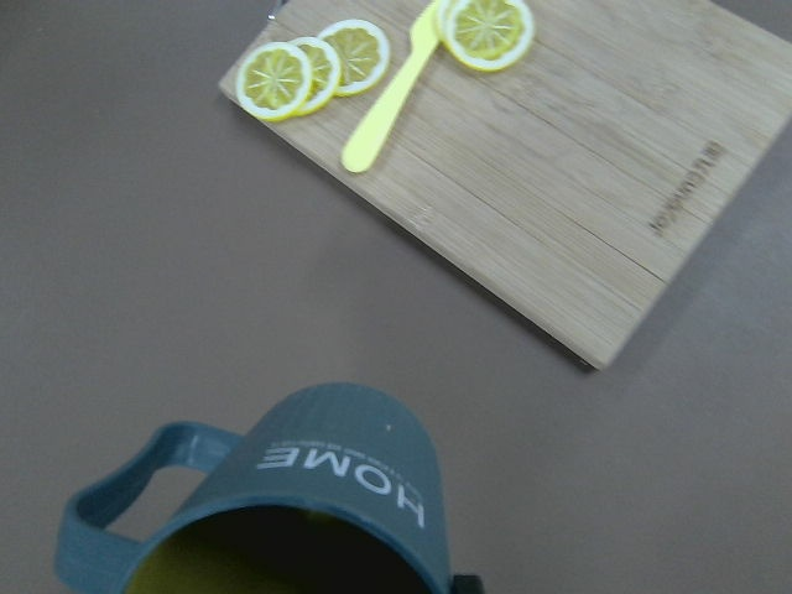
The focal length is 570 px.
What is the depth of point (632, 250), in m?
0.348
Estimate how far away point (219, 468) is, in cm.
14.8
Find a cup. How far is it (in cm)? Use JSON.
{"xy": [334, 495], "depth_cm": 13.0}
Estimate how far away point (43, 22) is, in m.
0.475
